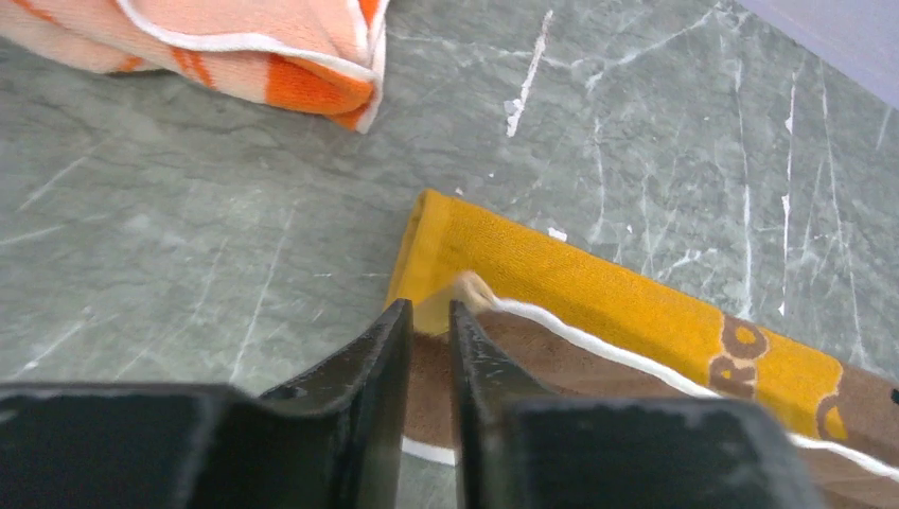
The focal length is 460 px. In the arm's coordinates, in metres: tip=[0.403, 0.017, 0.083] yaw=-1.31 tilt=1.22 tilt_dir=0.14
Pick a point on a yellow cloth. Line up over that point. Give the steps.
Yellow cloth: at (538, 270)
Spot straight below the gripper: (384, 338)
Offset right in the image ≈ 0.073 m
Offset up in the image ≈ 0.035 m
Image right, in the arm's axes = (cos(yaw), sin(yaw)) = (cos(-1.31), sin(-1.31)) = (0.258, -0.966)
Image up, in the arm's axes = (-sin(yaw), cos(yaw)) = (0.966, 0.258)
Move = offset right × image right + offset up × image up = 0.073 × (0.258, -0.966) + 0.035 × (0.966, 0.258) = (0.053, -0.061) m
Goal = tip + move = (0.403, 0.017) + (0.053, -0.061) = (0.456, -0.044) m
Distance to move = √(0.053² + (-0.061)²) = 0.081 m
Lined up to begin with (within 0.02 m)? 0.081 ≥ 0.02, so no
